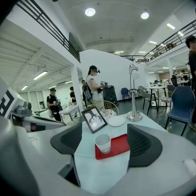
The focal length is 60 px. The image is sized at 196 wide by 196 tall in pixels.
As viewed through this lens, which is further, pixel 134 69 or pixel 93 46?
pixel 93 46

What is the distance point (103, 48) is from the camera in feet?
14.31

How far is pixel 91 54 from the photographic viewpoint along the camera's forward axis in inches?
112.51

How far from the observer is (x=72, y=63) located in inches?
89.99

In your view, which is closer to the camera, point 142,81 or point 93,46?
point 142,81

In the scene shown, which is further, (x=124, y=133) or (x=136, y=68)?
(x=124, y=133)

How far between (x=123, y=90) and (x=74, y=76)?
8.156 feet

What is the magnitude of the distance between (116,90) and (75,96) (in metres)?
2.04

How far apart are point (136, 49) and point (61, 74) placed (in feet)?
21.27

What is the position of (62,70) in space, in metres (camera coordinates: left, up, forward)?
(2.097, 1.554, 2.939)

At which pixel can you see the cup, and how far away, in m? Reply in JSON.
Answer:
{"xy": [103, 142], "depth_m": 0.246}

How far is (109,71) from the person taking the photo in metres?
2.85

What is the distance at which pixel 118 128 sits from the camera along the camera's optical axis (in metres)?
0.38

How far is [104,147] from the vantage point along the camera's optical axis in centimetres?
19.9

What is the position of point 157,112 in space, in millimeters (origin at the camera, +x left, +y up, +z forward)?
(-1696, -433, 1155)

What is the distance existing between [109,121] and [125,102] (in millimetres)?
2584

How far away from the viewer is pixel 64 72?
130.34 inches

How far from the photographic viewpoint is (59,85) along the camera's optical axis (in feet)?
15.92
